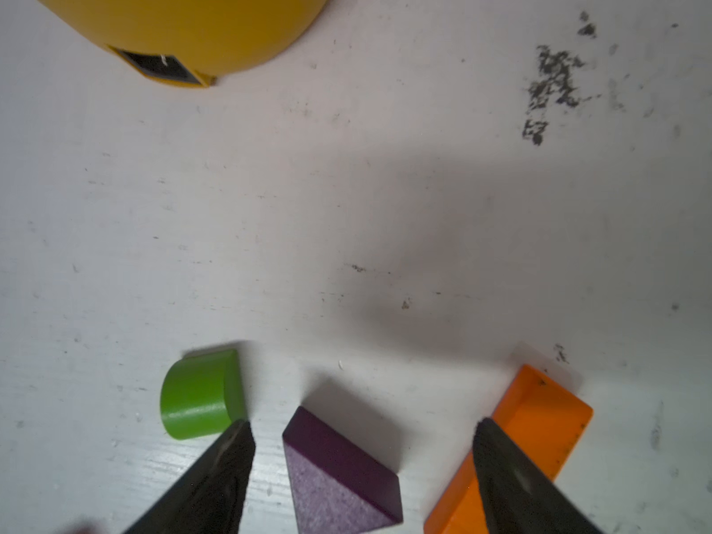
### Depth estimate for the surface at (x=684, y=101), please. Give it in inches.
5.7 inches

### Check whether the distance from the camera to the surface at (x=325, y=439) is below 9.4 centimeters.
no

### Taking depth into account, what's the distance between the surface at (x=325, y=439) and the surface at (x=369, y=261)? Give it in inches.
3.1 inches

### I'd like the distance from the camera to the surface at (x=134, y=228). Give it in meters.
0.157 meters

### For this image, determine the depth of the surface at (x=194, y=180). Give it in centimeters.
15.6 centimeters

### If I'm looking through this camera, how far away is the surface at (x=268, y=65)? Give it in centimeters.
15.6 centimeters

